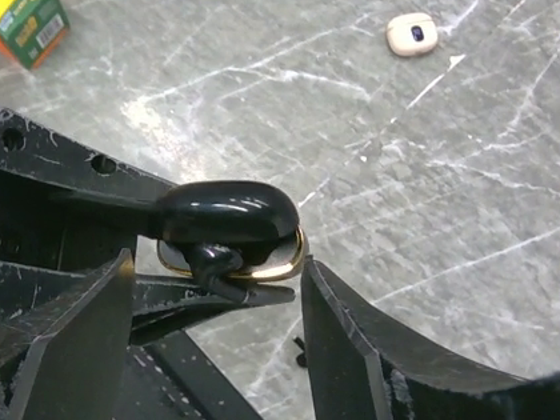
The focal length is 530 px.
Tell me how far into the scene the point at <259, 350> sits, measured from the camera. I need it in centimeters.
~50.8 centimeters
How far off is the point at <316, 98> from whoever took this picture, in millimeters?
~573 millimeters
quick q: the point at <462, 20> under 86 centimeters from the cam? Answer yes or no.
Yes
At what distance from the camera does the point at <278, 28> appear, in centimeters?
~58.6 centimeters
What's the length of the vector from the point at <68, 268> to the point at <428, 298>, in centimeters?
~41.5 centimeters
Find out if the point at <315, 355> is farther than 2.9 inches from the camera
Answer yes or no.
Yes
